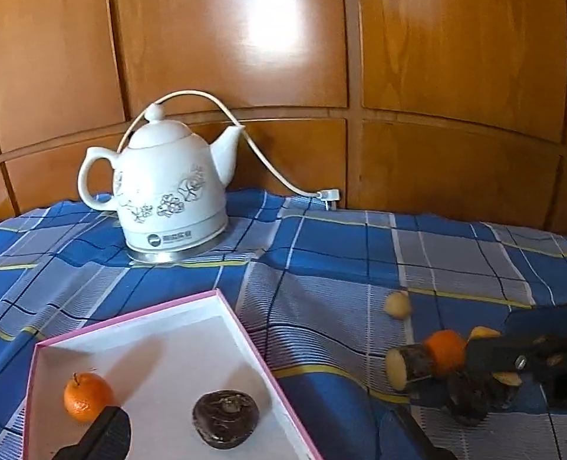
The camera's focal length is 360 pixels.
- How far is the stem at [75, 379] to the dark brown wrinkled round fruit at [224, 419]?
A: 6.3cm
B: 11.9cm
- B: 11.9cm
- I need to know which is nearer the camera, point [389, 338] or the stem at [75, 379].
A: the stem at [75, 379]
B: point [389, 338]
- A: the stem at [75, 379]
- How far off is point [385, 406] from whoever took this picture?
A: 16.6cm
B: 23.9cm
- B: 23.9cm
